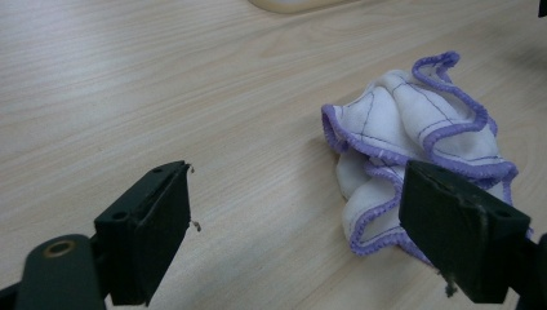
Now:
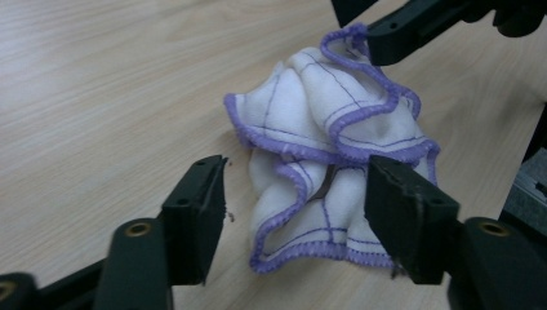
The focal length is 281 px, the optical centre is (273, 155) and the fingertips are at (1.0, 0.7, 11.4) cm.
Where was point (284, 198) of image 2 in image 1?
[378, 195]
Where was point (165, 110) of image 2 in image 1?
[263, 115]
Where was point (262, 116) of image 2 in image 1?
[361, 125]
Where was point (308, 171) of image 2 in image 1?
[400, 175]
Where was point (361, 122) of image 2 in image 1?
[452, 136]
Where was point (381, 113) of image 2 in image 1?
[471, 130]
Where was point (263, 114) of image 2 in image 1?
[362, 123]
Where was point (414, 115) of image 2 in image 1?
[494, 137]
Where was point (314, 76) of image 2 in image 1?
[406, 95]
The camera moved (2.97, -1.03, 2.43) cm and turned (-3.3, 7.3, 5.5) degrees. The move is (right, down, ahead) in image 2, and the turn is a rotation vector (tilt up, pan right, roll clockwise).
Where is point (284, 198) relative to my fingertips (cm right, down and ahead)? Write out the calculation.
Match in image 1: (378, 195)
Lens distortion: small
Without the rotation = (378, 195) rotated by (3.3, -7.3, -5.5) degrees = (341, 169)
Shift in x = 341 - 284 = 57 px
Pixels from centre = 341 - 273 = 68 px
Depth = (focal length × move right - pixels from centre × move ahead) / shift = (281 × 2.97 - 68 × 2.43) / 57 = (834.57 - 165.24) / 57 = 669.33 / 57 = 11.7 cm
Right of the camera = (x - centre x) × depth / focal length = (284 - 273) × 11.7 / 281 = 0.5 cm
Down from the camera = (y - centre y) × depth / focal length = (198 - 155) × 11.7 / 281 = 1.8 cm
From the fingertips = (right, down, depth) - fingertips = (0.5, 1.8, 11.7) - (1.0, 0.7, 11.4) = (-0.5, 1.1, 0.3) cm
Between the fingers? maybe
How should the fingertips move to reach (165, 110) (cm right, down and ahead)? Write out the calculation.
Match in image 1: (263, 115)
Lens distortion: small
Without the rotation = (263, 115) rotated by (3.3, -7.3, -5.5) degrees = (222, 101)
Shift in x = 222 - 165 = 57 px
Pixels from centre = 222 - 273 = -51 px
Depth = (focal length × move right - pixels from centre × move ahead) / shift = (281 × 2.97 - (-51) × 2.43) / 57 = (834.57 - (-123.93)) / 57 = 958.5 / 57 = 16.8 cm
Right of the camera = (x - centre x) × depth / focal length = (165 - 273) × 16.8 / 281 = -6.5 cm
Down from the camera = (y - centre y) × depth / focal length = (110 - 155) × 16.8 / 281 = -2.7 cm
From the fingertips = (right, down, depth) - fingertips = (-6.5, -2.7, 16.8) - (1.0, 0.7, 11.4) = (-7.5, -3.4, 5.4) cm
Between the fingers? no
